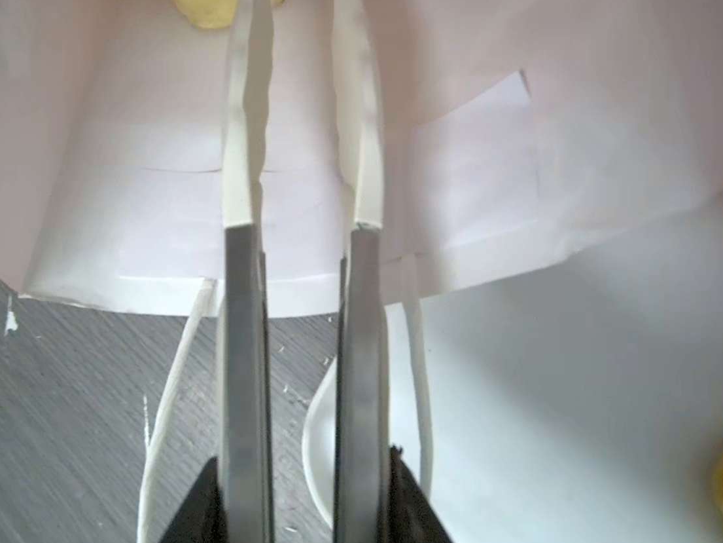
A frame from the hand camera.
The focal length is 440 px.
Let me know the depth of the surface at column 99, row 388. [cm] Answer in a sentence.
The surface at column 99, row 388 has a depth from the camera of 21.5 cm.
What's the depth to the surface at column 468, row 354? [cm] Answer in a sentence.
From where the picture was taken, the surface at column 468, row 354 is about 18.5 cm away.
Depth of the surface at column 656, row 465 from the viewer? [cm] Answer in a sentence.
The distance between the lens and the surface at column 656, row 465 is 17.4 cm.
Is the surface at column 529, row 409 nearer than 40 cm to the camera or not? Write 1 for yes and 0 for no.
1
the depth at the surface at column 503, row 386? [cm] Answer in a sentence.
From where the picture was taken, the surface at column 503, row 386 is about 18.3 cm away.
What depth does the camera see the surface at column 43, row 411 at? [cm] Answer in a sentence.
The z-distance from the camera to the surface at column 43, row 411 is 22.1 cm.
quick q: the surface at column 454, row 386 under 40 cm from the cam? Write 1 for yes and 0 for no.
1
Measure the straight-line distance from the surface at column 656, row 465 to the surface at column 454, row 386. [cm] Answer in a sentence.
From the surface at column 656, row 465 to the surface at column 454, row 386 it is 6.9 cm.
